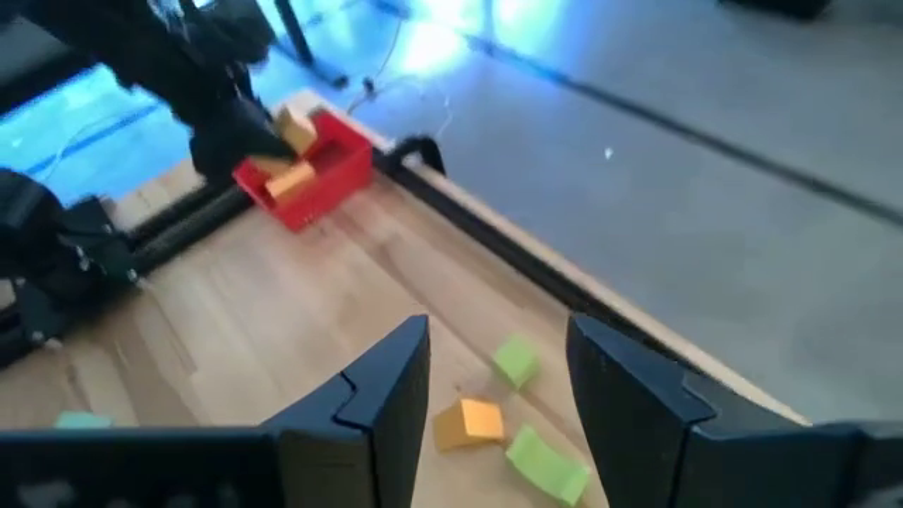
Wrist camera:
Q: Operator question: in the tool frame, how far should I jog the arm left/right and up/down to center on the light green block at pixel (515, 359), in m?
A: right 0.037 / down 0.169
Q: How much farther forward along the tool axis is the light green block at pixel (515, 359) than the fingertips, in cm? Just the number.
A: 24.5
